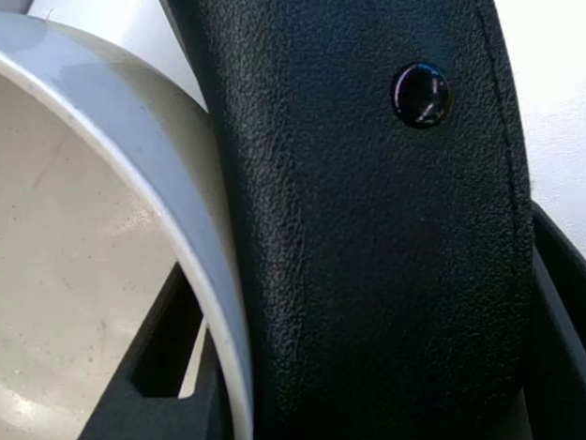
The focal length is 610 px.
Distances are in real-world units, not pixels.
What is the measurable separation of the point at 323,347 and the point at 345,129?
3.7cm

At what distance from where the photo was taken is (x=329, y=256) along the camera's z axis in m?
0.102

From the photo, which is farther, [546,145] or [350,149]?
[546,145]

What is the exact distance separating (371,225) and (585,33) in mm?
84

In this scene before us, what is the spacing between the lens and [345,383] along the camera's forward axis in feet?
0.346

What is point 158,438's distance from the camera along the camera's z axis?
90mm

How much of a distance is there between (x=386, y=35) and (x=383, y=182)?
0.024m

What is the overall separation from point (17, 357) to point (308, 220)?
12.4 cm

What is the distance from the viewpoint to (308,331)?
0.103 metres

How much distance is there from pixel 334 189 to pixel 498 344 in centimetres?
4.2

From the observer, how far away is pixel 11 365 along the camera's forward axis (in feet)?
0.599

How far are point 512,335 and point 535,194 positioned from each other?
4.6 centimetres

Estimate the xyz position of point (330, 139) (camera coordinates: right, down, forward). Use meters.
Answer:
(0.006, -0.013, 0.101)

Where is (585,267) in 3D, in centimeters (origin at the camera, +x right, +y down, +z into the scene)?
(5.6, 0.9, 11.2)

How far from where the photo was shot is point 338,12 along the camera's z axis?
0.099m

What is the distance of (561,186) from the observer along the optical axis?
0.139 meters

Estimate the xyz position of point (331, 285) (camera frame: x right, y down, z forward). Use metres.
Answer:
(0.007, 0.011, 0.103)

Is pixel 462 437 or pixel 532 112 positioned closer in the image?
pixel 462 437

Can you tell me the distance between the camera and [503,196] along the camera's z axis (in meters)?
0.104

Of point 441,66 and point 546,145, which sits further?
point 546,145

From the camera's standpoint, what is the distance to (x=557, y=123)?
142mm
